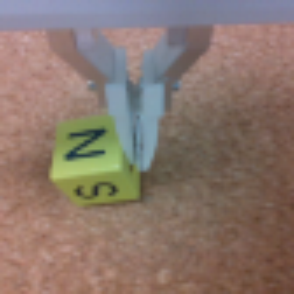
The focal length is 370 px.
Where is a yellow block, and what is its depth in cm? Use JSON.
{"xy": [89, 166], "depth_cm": 16.6}
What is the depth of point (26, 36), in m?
0.279
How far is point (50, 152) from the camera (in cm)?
22.0
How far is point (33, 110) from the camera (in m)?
0.239
